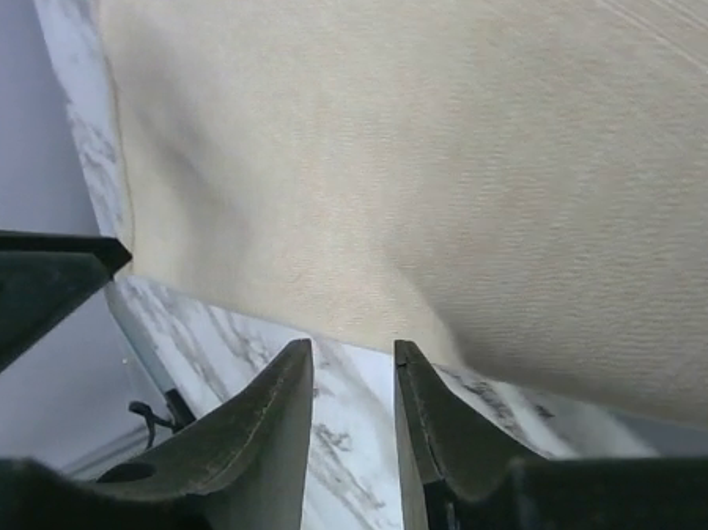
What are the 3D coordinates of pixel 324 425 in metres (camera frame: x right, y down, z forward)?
(-0.013, 0.073, 0.282)

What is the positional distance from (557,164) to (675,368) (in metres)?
0.044

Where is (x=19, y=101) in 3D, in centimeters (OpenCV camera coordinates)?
(-29.0, -14.2, 54.4)

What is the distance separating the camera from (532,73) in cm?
11.4

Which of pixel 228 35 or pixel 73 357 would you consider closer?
pixel 228 35

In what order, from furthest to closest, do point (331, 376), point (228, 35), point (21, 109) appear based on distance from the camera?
point (21, 109)
point (331, 376)
point (228, 35)

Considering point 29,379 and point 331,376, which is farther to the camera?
point 29,379

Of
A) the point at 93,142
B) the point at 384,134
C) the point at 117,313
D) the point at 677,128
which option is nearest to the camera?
the point at 677,128

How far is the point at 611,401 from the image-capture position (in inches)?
5.06

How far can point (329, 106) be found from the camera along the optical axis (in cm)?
17.6

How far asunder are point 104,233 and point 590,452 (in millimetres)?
541

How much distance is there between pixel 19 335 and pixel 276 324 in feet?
0.337

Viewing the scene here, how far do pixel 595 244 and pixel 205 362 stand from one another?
1.186 feet

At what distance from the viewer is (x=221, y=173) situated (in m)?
0.271

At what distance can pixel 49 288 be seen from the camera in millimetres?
231

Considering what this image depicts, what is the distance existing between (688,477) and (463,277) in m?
0.120

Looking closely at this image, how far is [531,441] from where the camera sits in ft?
0.521

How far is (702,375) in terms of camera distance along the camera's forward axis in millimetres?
106

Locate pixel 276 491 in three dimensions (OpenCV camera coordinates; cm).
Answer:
(-1.2, 3.5, 9.7)

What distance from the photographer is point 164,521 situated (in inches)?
1.91

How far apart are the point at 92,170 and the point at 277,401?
0.489m

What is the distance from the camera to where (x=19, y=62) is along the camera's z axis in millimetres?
528

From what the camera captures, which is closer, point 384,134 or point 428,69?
point 428,69
